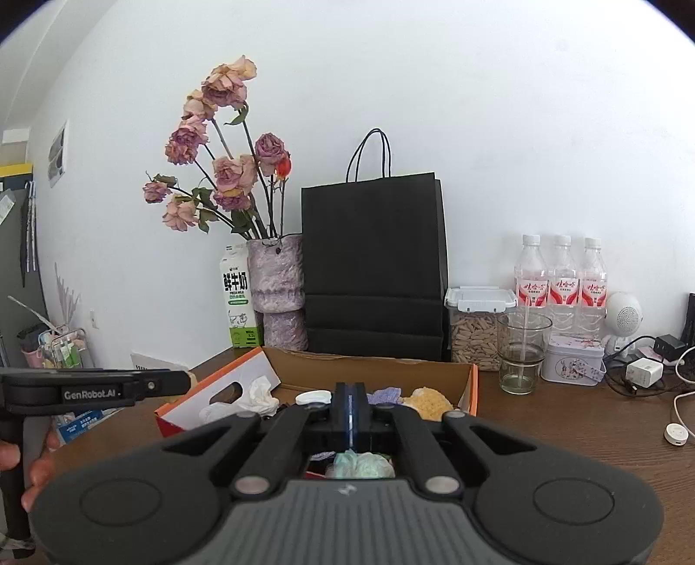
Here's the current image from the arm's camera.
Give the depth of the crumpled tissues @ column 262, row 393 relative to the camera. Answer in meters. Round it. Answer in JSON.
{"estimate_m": 0.45}
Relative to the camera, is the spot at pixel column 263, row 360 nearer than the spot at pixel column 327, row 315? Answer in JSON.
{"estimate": true}
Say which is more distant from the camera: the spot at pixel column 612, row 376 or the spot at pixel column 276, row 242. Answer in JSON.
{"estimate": "spot at pixel column 276, row 242"}
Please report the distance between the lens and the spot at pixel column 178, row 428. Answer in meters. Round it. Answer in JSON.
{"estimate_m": 0.29}
